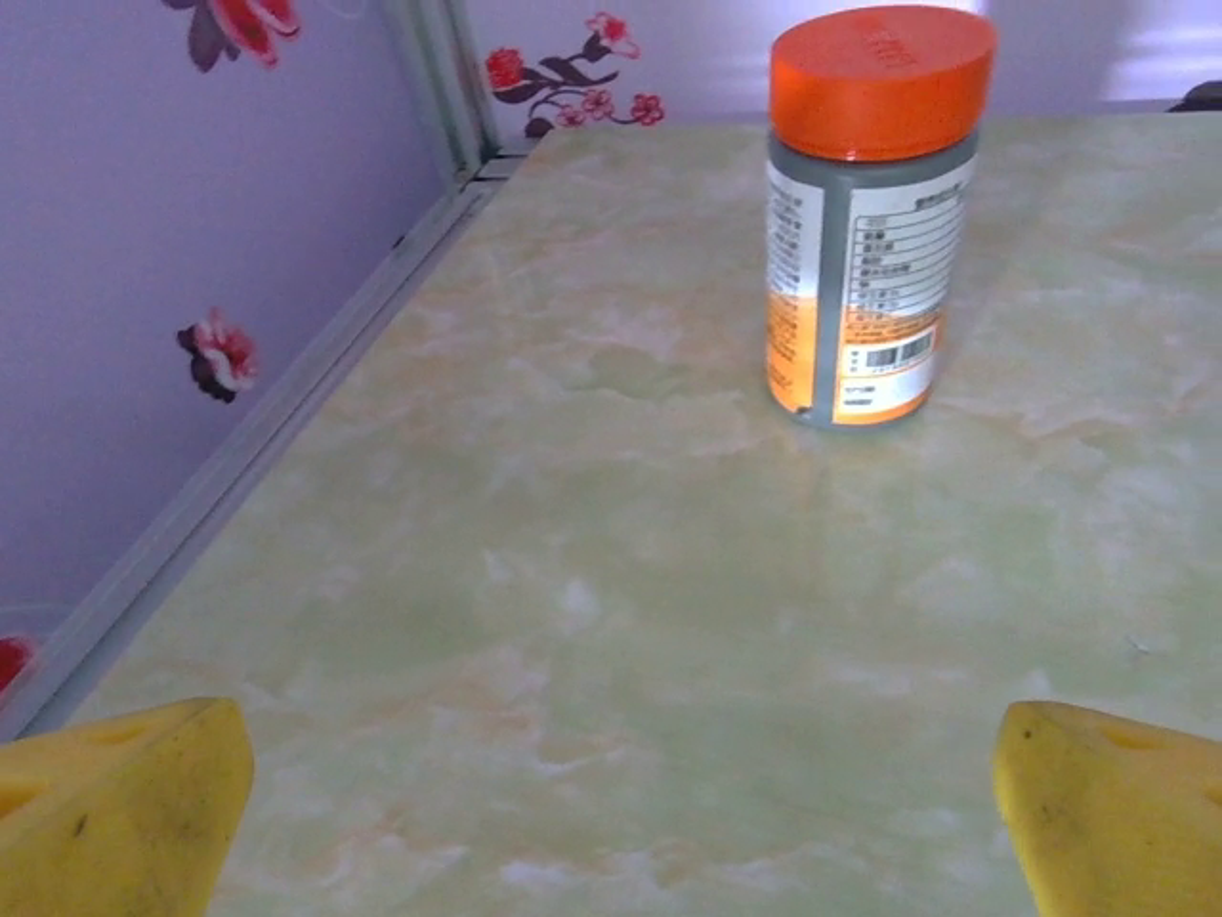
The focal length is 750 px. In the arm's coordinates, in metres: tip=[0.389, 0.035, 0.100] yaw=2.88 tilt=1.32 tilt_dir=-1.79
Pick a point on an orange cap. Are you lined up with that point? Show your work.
Orange cap: at (881, 92)
Going straight down, the gripper lands at: (678, 901)
Offset right in the image ≈ 0.059 m
Offset up in the image ≈ 0.127 m
Image right, in the arm's axes = (cos(yaw), sin(yaw)) = (cos(2.88), sin(2.88)) = (-0.966, 0.259)
Image up, in the arm's axes = (-sin(yaw), cos(yaw)) = (-0.259, -0.966)
Move = offset right · image right + offset up · image up = 0.059 · (-0.966, 0.259) + 0.127 · (-0.259, -0.966) = (-0.090, -0.107) m
New position = tip + move = (0.389, 0.035) + (-0.090, -0.107) = (0.299, -0.072) m
Distance to move = √((-0.090)² + (-0.107)²) = 0.140 m
Lined up (within 0.02 m)? 0.140 ≥ 0.02, so no
